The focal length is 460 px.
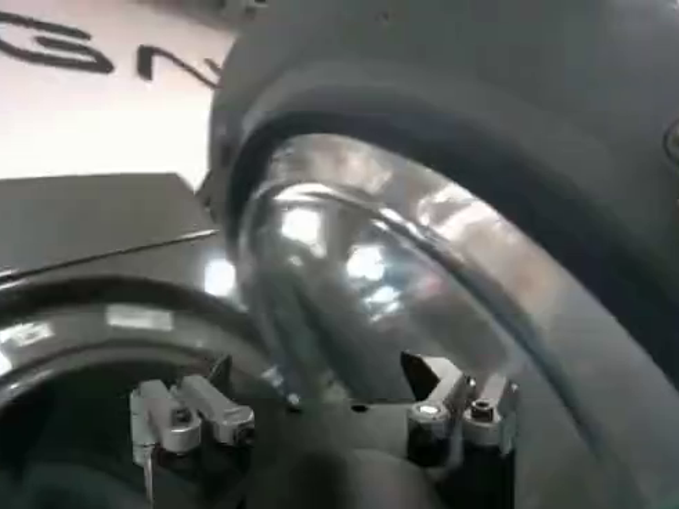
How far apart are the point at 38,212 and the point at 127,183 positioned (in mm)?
134

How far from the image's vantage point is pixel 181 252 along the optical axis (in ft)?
1.924

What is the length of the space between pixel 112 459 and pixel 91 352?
109 millimetres

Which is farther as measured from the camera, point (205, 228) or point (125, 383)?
point (205, 228)

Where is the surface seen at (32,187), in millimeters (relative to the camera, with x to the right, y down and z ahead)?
(-354, -77, 495)

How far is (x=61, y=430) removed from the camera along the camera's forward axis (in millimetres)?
399

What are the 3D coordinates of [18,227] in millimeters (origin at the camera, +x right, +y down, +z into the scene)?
(-342, -29, 456)

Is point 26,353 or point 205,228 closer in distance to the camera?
point 26,353

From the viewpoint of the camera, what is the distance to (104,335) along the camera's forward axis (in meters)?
0.447

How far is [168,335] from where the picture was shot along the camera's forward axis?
496 mm

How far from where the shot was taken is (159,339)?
487 mm

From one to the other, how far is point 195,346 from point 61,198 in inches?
9.34

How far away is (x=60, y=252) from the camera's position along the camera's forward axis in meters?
0.471

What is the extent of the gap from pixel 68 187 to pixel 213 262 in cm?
20.1

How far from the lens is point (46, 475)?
1.258ft

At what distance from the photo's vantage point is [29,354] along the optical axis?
39.1cm

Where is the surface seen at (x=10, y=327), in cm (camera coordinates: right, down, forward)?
(-30.3, 6.7, 39.3)

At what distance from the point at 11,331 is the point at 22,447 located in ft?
0.339

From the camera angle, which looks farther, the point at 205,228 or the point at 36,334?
the point at 205,228

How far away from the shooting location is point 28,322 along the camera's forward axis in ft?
1.331

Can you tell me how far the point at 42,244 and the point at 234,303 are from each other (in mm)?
229
